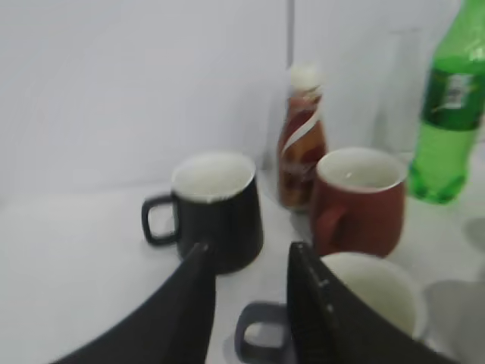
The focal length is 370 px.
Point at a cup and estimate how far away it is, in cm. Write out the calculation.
Pixel: (214, 200)
Edge pixels: (141, 221), (259, 208)
Span in the image = √((259 − 141)² + (221 − 208)²) = 119 px
Real span ≈ 11.0 cm
Distance from the camera = focal length × real span ÷ span in the image = 370 × 11.0 ÷ 119 = 34.2 cm
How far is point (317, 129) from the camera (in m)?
0.392
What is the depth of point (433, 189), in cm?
42.1
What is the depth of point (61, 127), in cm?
45.3
